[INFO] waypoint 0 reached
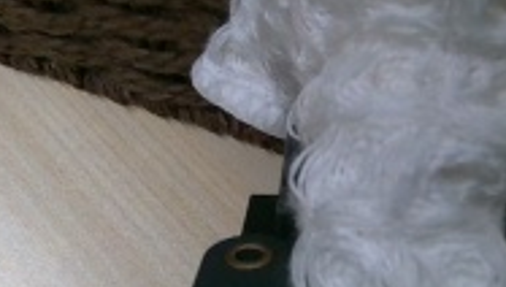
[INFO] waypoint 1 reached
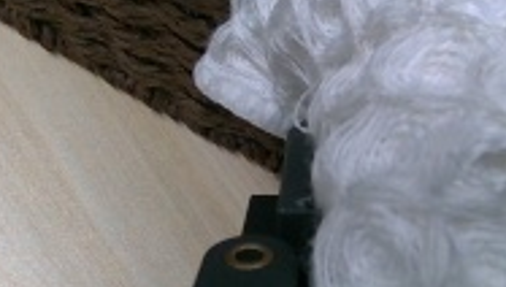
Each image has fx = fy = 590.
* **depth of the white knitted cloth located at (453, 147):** 6.4 centimeters
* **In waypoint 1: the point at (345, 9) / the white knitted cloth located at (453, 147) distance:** 2.1 centimeters
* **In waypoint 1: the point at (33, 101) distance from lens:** 16.9 centimeters
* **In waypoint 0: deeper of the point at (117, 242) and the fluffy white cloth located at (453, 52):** the point at (117, 242)
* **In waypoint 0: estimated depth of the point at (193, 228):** 14.1 centimeters
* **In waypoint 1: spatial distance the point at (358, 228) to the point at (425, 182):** 0.9 centimeters
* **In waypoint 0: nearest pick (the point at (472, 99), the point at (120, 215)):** the point at (472, 99)
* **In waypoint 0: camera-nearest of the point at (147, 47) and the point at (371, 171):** the point at (371, 171)
